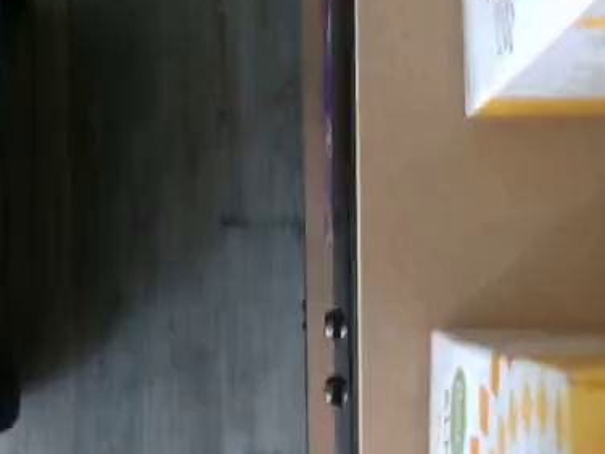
**Question:** What distance separates the point at pixel x=489, y=216 from the surface at x=374, y=24 (mm)? Roughly is fine.
**Answer:** ~61 mm

**Question:** How far is the point at pixel x=489, y=216 from where the picture was taken (mm)? Roughly is fine.
**Answer:** ~256 mm

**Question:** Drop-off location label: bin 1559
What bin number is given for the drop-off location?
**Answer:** The drop-off location is bin 1559.

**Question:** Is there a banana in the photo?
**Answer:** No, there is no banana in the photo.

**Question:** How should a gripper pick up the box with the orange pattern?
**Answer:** Grip it gently on two opposite sides so that it isn't crushed.

**Question:** What is the distance between the surface at x=388, y=379 and the surface at x=497, y=432, measured point to point (mm)? Roughly is fine.
**Answer:** ~94 mm

**Question:** Roughly how far is the surface at x=364, y=235 from the surface at x=478, y=414 in the actual scene (mm)? Roughly is fine.
**Answer:** ~85 mm

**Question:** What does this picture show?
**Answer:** It shows two white and yellow boxes on a brown surface, with a dark edge strip bearing two shiny round studs and a grey, wood-look surface on the left.

